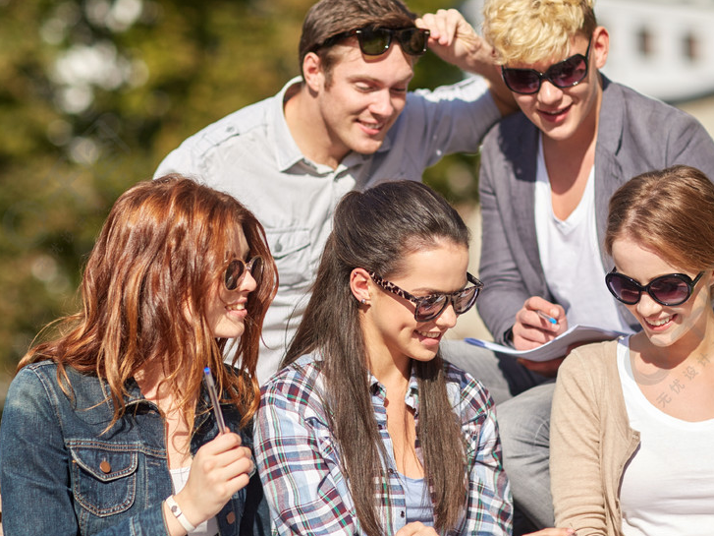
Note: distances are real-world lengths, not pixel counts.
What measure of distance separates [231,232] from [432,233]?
56 centimetres

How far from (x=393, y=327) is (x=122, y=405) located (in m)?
0.78

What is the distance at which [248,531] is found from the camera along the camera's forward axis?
341 centimetres

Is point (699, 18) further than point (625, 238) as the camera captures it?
Yes

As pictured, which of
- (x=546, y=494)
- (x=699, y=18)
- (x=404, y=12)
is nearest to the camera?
(x=546, y=494)

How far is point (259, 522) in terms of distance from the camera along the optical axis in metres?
3.41

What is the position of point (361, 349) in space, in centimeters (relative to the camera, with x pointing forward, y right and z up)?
(347, 1, -23)

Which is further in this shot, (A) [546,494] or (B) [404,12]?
(B) [404,12]

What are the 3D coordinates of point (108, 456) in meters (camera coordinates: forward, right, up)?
(3.18, -0.65, -0.49)

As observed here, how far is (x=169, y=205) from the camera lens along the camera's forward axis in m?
3.28

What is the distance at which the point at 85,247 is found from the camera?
1583cm

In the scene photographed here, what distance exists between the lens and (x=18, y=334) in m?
16.3

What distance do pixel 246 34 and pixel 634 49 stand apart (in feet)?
102

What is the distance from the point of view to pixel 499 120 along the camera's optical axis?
5034mm

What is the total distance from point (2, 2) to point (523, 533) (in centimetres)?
1511

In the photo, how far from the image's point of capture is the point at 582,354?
373 cm

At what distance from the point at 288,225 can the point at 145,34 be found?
43.0 feet

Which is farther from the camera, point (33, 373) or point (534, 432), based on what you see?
point (534, 432)

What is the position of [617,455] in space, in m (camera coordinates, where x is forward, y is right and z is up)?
(3.53, 0.76, -0.55)

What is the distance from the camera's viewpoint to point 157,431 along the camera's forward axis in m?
3.29

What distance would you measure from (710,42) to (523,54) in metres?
42.4

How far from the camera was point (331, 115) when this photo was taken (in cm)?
478

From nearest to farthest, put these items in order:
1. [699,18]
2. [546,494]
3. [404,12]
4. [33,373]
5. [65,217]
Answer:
[33,373] < [546,494] < [404,12] < [65,217] < [699,18]
